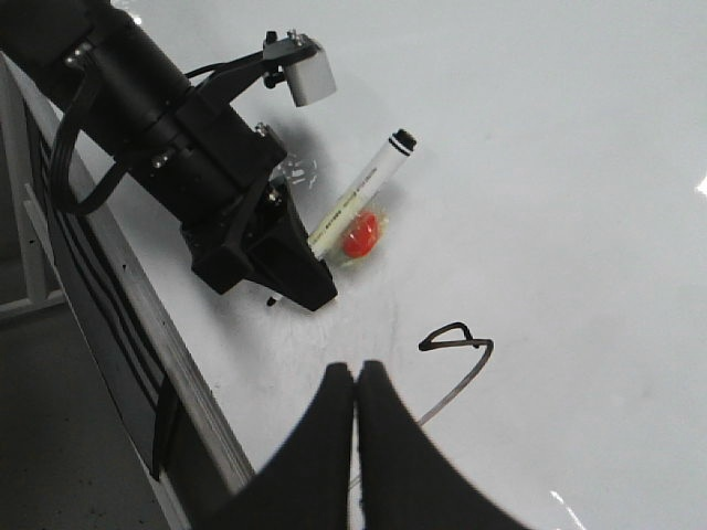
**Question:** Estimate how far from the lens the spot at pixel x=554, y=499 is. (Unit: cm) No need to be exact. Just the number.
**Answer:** 27

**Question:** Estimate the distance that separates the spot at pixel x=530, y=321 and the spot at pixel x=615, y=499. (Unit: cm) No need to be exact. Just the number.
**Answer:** 9

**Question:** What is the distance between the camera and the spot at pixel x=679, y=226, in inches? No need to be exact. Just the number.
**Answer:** 11

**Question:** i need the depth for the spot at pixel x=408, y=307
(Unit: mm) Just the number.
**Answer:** 320

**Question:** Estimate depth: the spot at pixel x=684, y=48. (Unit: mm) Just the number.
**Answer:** 295

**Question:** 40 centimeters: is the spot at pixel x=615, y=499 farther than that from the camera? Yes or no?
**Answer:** no

